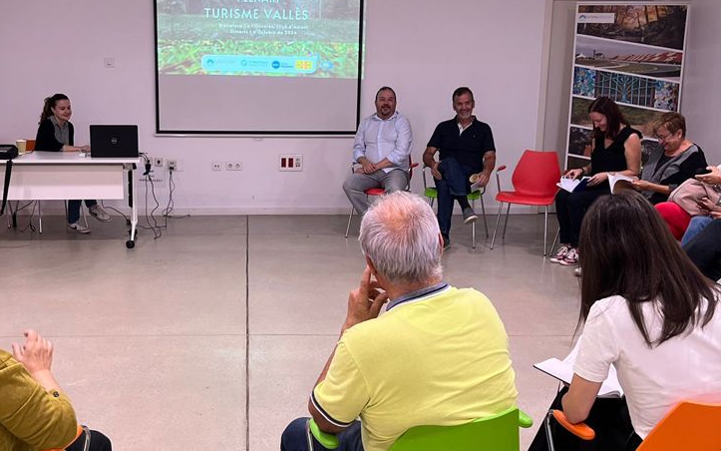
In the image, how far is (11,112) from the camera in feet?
27.2

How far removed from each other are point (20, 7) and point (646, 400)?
7.52m

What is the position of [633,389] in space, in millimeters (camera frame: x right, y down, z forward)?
(705, 427, 2317)

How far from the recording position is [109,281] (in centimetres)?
603

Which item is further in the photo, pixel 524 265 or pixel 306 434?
pixel 524 265

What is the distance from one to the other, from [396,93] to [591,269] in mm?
6549

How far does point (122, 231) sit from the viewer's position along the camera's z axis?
7.83 meters

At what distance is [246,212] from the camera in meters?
8.83

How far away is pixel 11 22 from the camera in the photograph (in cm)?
814

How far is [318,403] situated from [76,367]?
8.44ft

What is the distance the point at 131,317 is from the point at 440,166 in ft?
11.9

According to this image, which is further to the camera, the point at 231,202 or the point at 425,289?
the point at 231,202

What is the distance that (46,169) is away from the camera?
271 inches

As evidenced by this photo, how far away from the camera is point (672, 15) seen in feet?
27.4

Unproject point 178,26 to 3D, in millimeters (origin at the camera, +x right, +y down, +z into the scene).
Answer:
(-1787, -1946, 8384)

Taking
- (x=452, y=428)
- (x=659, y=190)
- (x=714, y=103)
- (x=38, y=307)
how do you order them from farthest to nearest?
(x=714, y=103) → (x=659, y=190) → (x=38, y=307) → (x=452, y=428)

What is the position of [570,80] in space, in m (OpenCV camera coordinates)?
(2.08, -1.45, 8.95)

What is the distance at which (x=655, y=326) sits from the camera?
7.42ft

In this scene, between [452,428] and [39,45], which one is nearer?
[452,428]

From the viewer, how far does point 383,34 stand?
869cm

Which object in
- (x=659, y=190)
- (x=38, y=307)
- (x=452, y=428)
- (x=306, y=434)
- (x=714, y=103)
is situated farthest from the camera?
(x=714, y=103)

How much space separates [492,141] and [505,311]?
268 centimetres

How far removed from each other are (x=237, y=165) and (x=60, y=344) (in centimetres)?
430
